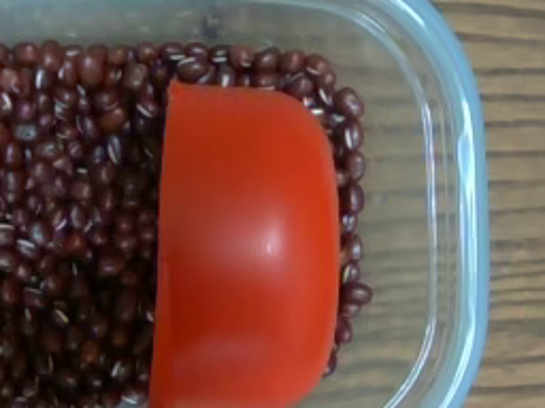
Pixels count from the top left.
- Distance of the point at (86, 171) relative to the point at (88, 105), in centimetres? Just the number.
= 1.6
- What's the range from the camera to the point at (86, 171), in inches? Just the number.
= 6.3
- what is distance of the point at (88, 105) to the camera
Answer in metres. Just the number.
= 0.160
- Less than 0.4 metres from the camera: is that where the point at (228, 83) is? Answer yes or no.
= yes
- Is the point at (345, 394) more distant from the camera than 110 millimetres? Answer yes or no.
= yes
